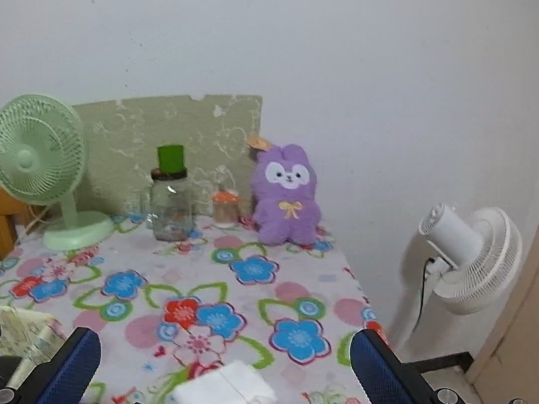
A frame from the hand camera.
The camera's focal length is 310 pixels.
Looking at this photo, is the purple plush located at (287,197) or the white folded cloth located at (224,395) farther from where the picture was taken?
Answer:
Comparing the purple plush located at (287,197) with the white folded cloth located at (224,395), the object at greater depth is the purple plush.
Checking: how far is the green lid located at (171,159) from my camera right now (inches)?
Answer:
Looking through the camera, the green lid located at (171,159) is about 21.4 inches away.
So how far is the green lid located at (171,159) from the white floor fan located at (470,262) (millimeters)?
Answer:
The Euclidean distance from the green lid located at (171,159) to the white floor fan located at (470,262) measures 699 millimeters.
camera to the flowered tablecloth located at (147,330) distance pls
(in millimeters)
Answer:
From the lens, the flowered tablecloth located at (147,330) is about 387 millimeters away.
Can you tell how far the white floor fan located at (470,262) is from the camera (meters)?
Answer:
The distance between the lens and the white floor fan located at (470,262) is 0.541 meters.
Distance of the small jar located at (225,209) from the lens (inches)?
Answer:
The small jar located at (225,209) is at a depth of 25.2 inches.
